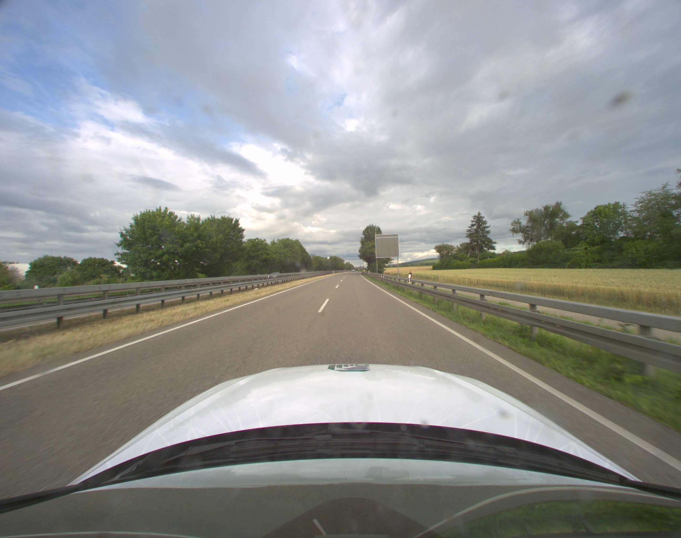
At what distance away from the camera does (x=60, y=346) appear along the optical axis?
199 inches

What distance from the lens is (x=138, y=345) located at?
5.24 m

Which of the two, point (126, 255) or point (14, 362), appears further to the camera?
point (126, 255)

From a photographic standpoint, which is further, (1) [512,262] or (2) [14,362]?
(1) [512,262]

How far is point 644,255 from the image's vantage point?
30.1m

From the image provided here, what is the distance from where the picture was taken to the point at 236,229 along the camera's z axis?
4234 centimetres

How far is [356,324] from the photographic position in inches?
274

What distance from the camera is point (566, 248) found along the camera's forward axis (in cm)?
4369

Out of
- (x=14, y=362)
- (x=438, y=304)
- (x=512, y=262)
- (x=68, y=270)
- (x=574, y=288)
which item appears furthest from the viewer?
(x=68, y=270)

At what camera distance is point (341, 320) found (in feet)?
24.6

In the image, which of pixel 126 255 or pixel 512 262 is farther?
pixel 512 262

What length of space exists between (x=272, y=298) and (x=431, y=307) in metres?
8.19

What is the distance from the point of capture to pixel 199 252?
31477 millimetres

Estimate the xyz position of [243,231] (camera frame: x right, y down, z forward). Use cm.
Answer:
(-1741, -614, 4380)

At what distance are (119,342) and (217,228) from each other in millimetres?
36782

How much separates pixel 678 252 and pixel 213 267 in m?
60.3

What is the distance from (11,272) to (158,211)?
80474mm

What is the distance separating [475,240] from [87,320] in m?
74.4

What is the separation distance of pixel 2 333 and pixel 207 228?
28.3 metres

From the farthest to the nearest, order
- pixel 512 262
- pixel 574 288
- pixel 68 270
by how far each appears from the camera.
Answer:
pixel 68 270
pixel 512 262
pixel 574 288

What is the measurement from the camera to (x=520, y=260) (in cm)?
5331

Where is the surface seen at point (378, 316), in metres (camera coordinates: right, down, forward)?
(1.07, 1.54, 8.09)

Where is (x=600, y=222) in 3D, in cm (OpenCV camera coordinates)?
(4270, -735, 4257)
